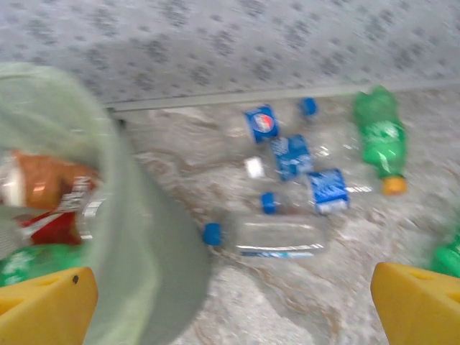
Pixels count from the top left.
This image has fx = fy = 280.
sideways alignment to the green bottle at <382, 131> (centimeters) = 20.4 to the right
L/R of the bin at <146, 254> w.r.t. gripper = left
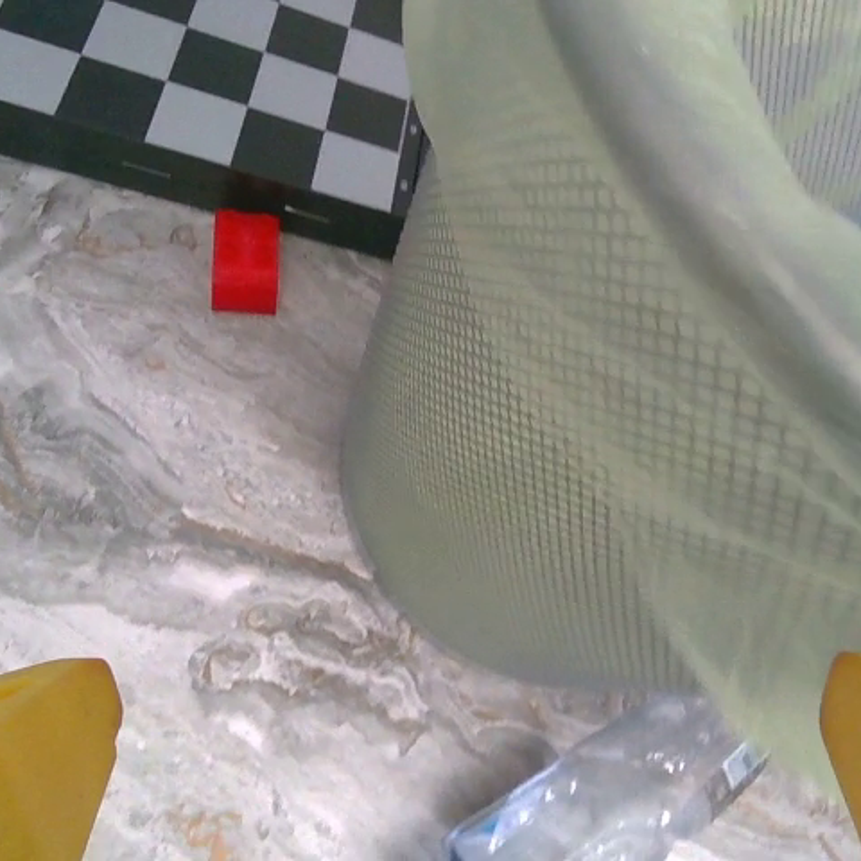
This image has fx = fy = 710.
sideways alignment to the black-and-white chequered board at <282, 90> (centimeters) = 9.7 to the left
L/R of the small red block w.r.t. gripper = left
